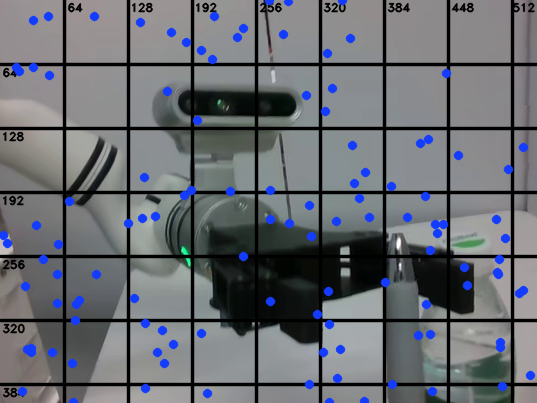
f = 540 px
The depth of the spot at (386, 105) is 77.7 centimetres.
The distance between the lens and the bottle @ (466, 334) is 32.4 centimetres.
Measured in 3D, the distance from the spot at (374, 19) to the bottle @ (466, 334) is 53.0 centimetres.
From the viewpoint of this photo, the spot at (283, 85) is 77.0 centimetres away.
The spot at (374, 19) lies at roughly 74.0 centimetres from the camera.
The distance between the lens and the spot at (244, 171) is 80.6 centimetres.
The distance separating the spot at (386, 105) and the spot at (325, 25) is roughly 14.0 centimetres.
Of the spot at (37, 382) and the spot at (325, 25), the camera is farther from the spot at (37, 382).
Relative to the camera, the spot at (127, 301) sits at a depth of 68.8 centimetres.
